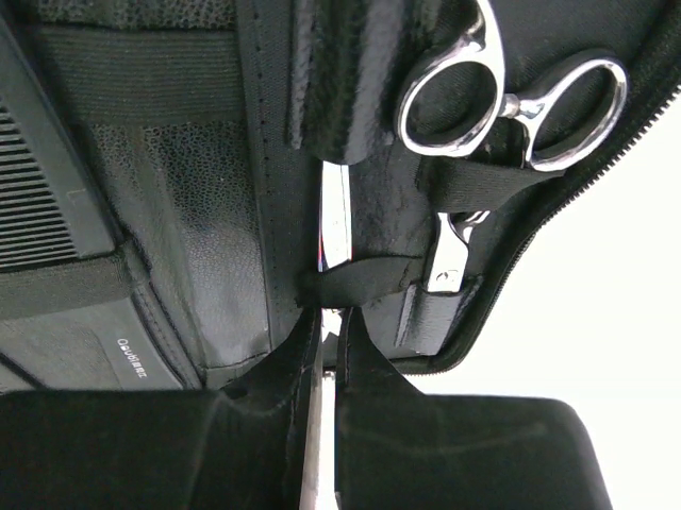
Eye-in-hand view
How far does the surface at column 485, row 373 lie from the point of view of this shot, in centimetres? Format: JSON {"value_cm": 29.3}
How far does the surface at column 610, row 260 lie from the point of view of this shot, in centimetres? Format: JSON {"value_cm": 19.4}
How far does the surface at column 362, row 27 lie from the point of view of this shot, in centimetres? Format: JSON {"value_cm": 6.9}
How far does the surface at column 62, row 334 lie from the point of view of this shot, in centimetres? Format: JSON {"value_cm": 12.5}
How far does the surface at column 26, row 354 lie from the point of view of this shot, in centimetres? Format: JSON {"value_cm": 13.2}
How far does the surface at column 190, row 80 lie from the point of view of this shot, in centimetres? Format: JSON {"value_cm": 7.5}
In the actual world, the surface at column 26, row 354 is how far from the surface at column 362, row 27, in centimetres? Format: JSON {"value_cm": 14.1}
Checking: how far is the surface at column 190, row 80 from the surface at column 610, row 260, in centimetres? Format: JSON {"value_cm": 19.5}
